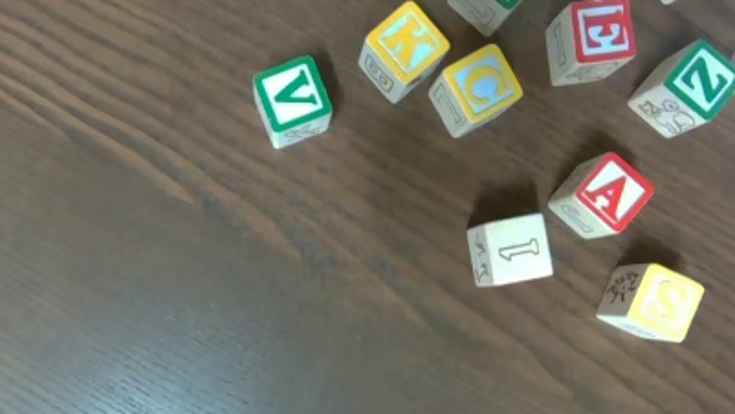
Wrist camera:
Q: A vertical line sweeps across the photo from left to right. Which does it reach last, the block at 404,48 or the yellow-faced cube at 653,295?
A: the yellow-faced cube
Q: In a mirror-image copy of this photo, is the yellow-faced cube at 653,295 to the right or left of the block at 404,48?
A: left
